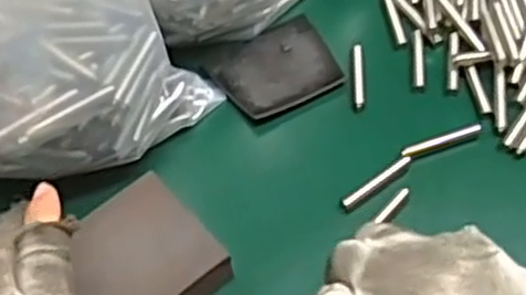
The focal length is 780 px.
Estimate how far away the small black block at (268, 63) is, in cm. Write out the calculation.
Endpoints: (223, 93), (327, 45)
Physical span ≈ 7.2 cm
Span in pixels = √((327 - 223)² + (93 - 45)²) = 115 px
Depth = focal length × physical span / span in pixels = 780 × 7.2 / 115 = 48.8 cm
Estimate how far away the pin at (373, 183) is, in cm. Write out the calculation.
Endpoints: (343, 209), (410, 159)
Physical span ≈ 4.7 cm
Span in pixels = √((410 - 343)² + (209 - 159)²) = 84 px
Depth = focal length × physical span / span in pixels = 780 × 4.7 / 84 = 43.6 cm
